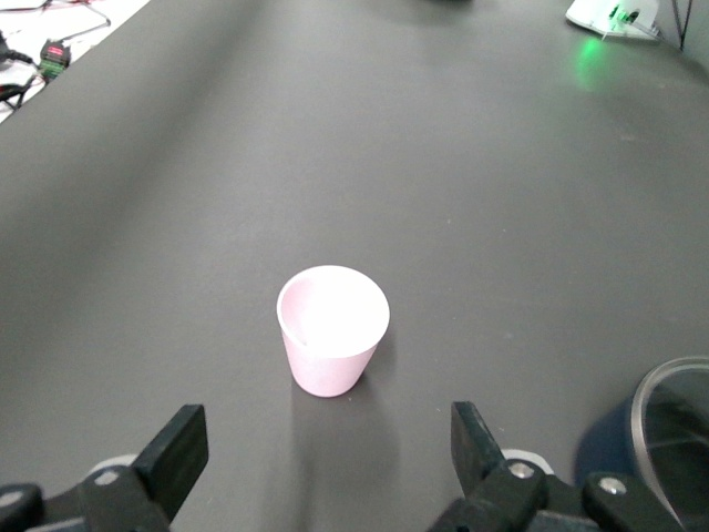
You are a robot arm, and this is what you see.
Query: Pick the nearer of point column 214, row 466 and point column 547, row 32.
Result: Point column 214, row 466.
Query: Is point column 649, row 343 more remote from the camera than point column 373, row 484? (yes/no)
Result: Yes.
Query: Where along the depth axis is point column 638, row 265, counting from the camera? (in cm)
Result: 48.1 cm.
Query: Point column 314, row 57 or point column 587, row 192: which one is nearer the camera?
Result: Point column 587, row 192.
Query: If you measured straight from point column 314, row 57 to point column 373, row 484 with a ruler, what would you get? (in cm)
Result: 68.8 cm.
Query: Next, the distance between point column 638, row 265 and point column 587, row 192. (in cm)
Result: 13.1 cm.
